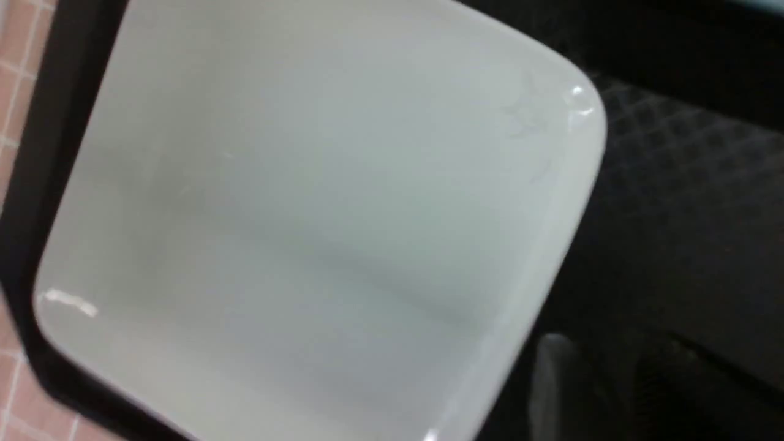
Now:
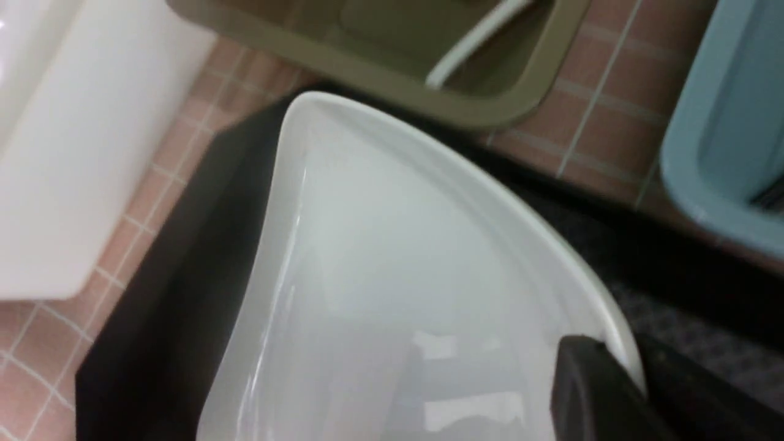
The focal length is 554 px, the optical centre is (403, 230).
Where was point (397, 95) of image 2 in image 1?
out of view
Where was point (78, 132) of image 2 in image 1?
out of view
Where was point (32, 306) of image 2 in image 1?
out of view
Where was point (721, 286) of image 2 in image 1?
[718, 61]
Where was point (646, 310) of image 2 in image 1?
[616, 105]
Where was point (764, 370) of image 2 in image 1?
[765, 168]
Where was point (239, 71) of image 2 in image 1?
out of view
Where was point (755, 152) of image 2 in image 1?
out of view
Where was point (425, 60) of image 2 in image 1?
out of view
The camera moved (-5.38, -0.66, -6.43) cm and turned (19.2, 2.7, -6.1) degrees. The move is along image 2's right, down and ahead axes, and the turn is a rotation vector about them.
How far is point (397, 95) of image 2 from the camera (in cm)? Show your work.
Same point in image 1: out of view, so can't triangulate
Depth by eye ≈ 27.2 cm
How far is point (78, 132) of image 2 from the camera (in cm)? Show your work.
Same point in image 1: out of view, so can't triangulate
Depth by eye ≈ 32.4 cm
